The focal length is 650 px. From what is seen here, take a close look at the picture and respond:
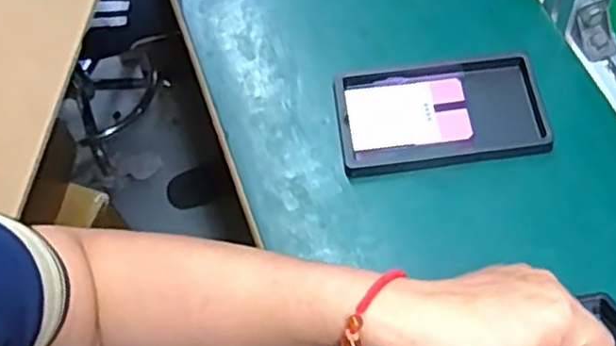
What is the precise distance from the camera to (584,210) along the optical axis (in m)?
0.47

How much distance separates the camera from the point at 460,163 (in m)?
0.49

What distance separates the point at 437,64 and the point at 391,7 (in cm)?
8.3

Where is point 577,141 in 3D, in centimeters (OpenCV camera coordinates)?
(21.4, -2.5, 49.7)

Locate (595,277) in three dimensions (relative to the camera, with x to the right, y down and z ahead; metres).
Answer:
(0.204, 0.074, 0.434)

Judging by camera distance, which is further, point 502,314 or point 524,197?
point 524,197

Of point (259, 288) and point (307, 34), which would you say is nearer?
point (259, 288)

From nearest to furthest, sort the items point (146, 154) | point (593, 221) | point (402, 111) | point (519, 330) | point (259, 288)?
1. point (519, 330)
2. point (259, 288)
3. point (593, 221)
4. point (402, 111)
5. point (146, 154)

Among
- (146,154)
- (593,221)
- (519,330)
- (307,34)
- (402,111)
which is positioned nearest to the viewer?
(519,330)

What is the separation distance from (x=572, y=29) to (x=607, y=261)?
206 mm

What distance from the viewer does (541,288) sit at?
0.31 m

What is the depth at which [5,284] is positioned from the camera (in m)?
0.33

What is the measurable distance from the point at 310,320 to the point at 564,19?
14.01 inches

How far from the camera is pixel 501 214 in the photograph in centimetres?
47.4

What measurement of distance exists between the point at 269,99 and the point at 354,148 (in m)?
0.09

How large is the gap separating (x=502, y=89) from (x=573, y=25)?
8.8cm

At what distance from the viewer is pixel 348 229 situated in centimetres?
47.7

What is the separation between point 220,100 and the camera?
54.8 cm

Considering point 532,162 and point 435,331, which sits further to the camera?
point 532,162

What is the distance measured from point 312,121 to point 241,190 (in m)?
0.08

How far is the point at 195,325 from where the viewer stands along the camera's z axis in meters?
0.36

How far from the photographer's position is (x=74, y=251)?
382mm

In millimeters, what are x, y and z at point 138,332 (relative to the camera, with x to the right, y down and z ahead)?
(-91, 88, 369)
